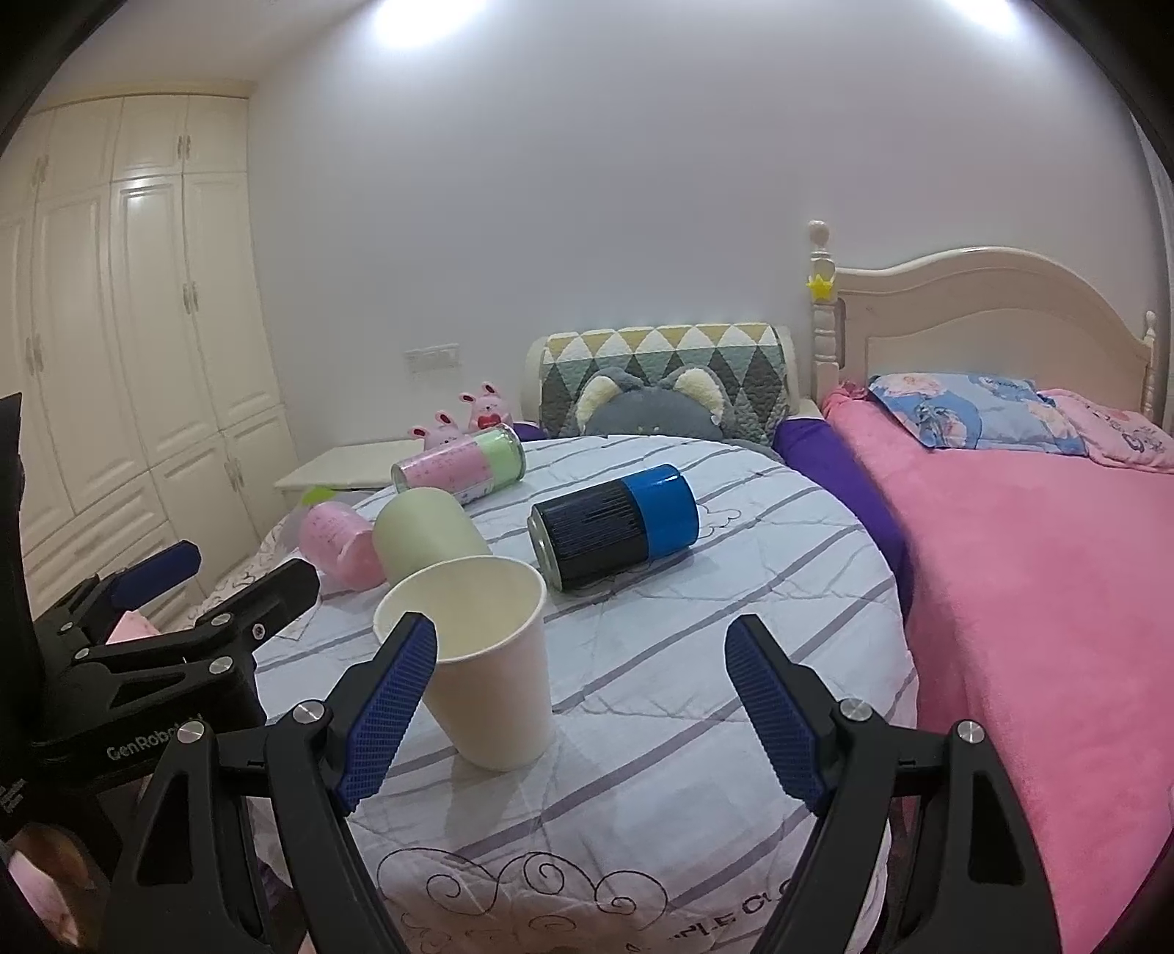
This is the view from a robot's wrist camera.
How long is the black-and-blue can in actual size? 11.6 centimetres
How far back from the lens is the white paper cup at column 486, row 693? 15.6 centimetres
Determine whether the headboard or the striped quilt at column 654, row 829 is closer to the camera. the striped quilt
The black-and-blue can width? 6.0 centimetres
